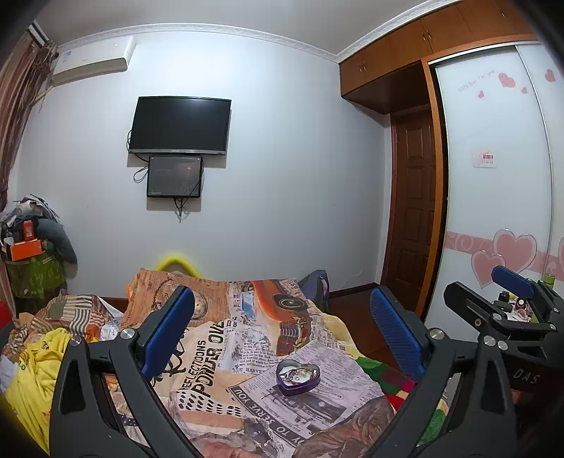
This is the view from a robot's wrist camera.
**how far apart the spot at (204, 119) and the purple heart-shaped tin at (298, 378)
[feet] No need to be exact.**
5

**If you stretched a string from the newspaper-print bedspread at (246, 338) straight to the spot at (215, 251), how long would it be, in feet? No need to be exact.**
4

**Which one is closer to the lens, the spot at (314, 108) or the purple heart-shaped tin at (298, 378), in this image?**
purple heart-shaped tin at (298, 378)

